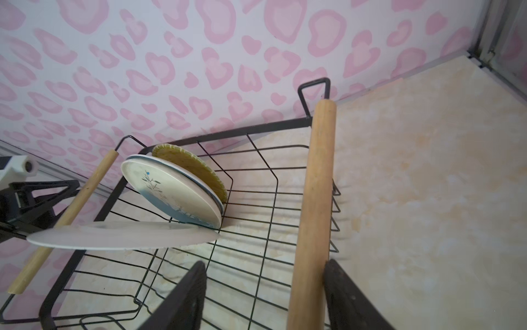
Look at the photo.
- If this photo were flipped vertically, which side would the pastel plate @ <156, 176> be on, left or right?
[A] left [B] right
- [A] left
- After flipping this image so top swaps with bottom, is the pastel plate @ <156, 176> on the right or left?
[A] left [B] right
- [A] left
